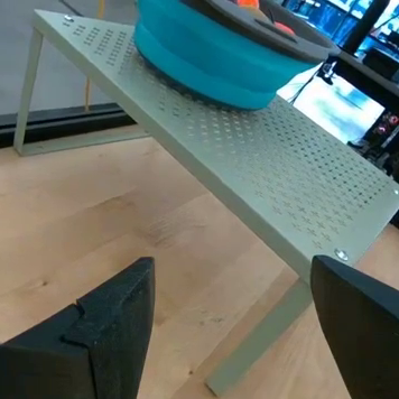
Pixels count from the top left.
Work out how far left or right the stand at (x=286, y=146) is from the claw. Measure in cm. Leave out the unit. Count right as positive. 6.4
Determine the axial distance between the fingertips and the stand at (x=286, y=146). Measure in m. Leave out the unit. 0.211
